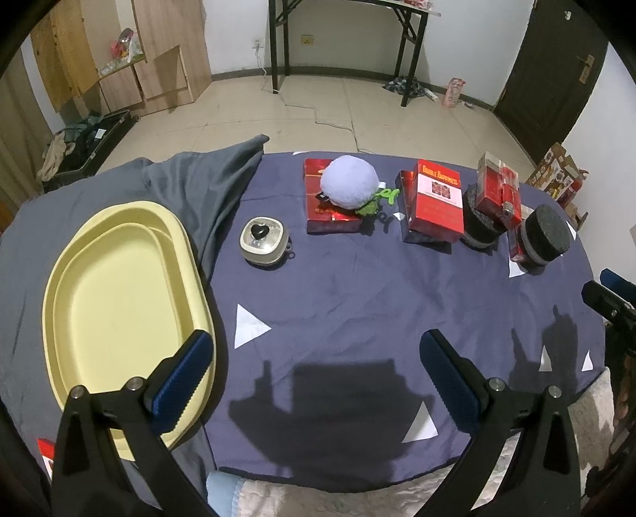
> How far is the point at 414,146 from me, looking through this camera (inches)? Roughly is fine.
Around 42 in.
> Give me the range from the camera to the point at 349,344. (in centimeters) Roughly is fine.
Around 21 cm.
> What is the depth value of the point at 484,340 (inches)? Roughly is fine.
Around 8 in.
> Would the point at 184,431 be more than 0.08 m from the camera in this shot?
Yes.
